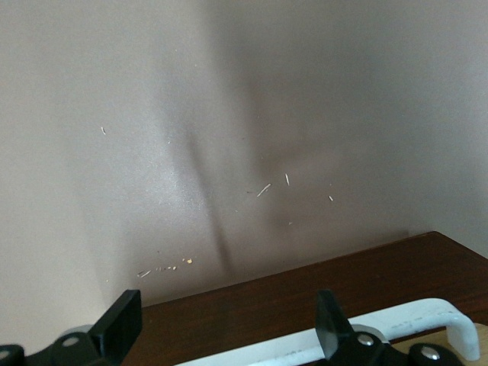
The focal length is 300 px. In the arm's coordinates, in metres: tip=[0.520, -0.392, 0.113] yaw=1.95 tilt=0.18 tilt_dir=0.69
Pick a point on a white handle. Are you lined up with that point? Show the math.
White handle: pixel (426, 319)
Spot straight below the gripper: (228, 219)
Offset right in the picture ≈ 0.104 m
Offset up in the picture ≈ -0.006 m
Picture right, in the arm's axes = (cos(yaw), sin(yaw)) = (cos(1.95), sin(1.95)) = (-0.370, 0.929)
Picture up, in the arm's axes = (-sin(yaw), cos(yaw)) = (-0.929, -0.370)
Move = offset right · picture right + offset up · picture up = 0.104 · (-0.370, 0.929) + (-0.006) · (-0.929, -0.370) = (-0.033, 0.099) m
New position = tip + move = (0.520, -0.392) + (-0.033, 0.099) = (0.487, -0.293) m
Length of the move = √((-0.033)² + 0.099²) = 0.104 m
Lined up (within 0.02 m)? 0.104 ≥ 0.02, so no
